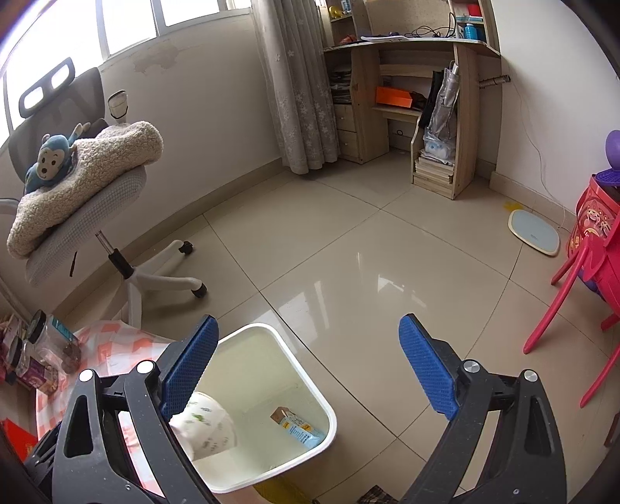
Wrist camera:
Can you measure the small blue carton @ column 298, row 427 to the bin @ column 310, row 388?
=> It's about 18.3cm.
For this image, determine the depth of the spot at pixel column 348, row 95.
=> Around 108.1cm.
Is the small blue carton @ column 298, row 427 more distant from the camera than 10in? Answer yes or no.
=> Yes.
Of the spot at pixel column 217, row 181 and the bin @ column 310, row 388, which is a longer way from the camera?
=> That's the spot at pixel column 217, row 181.
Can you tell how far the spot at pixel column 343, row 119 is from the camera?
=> That's 119.4cm.
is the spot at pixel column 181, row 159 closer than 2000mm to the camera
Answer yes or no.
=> Yes.
